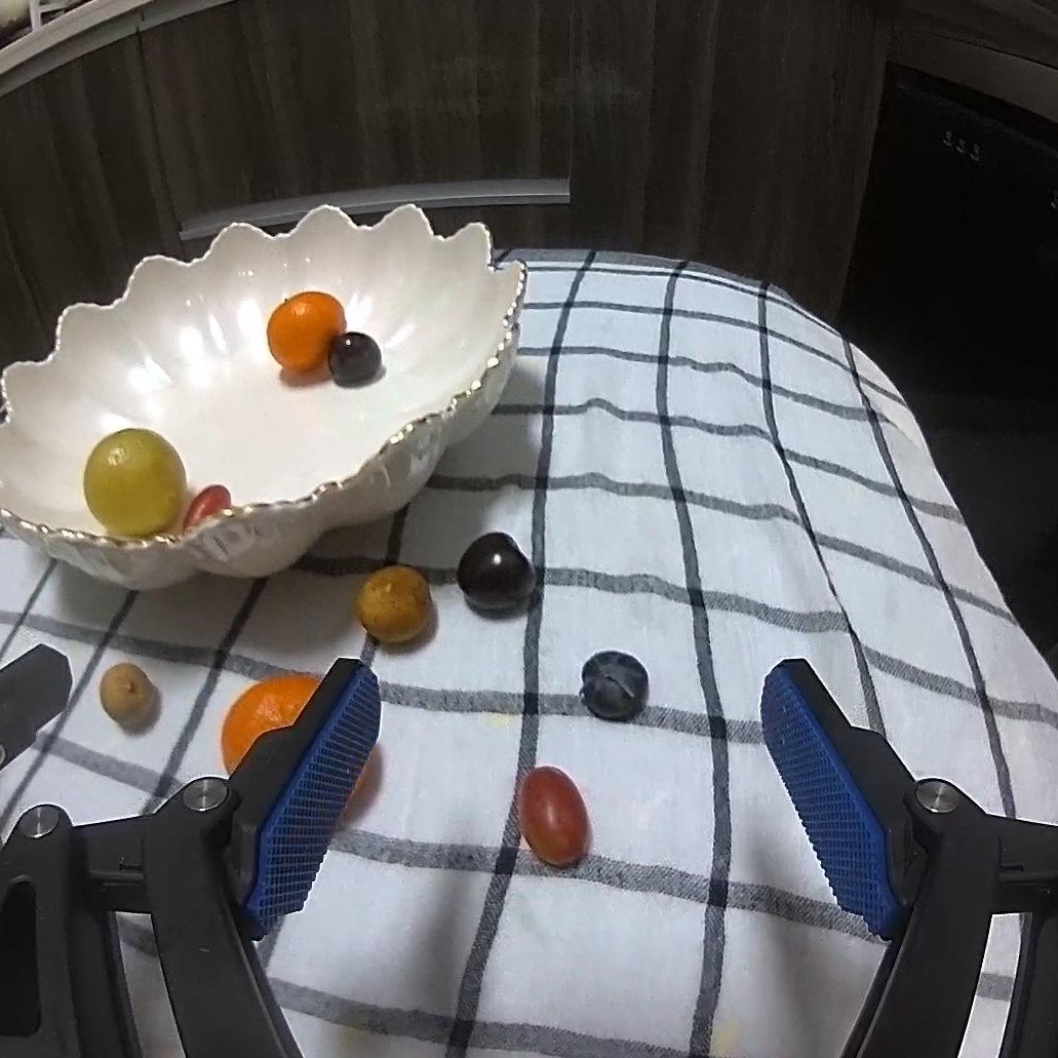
Estimate how far from the lens the blueberry near (615, 681) is. (in inches) Return JSON. Answer: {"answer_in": 7.4}
What does the blueberry near (615, 681) measure across, in inches? Return JSON. Answer: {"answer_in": 0.8}
check: width of the dark cherry near (496, 575) < 2 inches? Return JSON. Answer: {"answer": true}
Which sits closer to the camera, the dark cherry near (496, 575) or the white scalloped bowl near (177, 357), in this frame? Return JSON. Answer: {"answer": "dark cherry"}
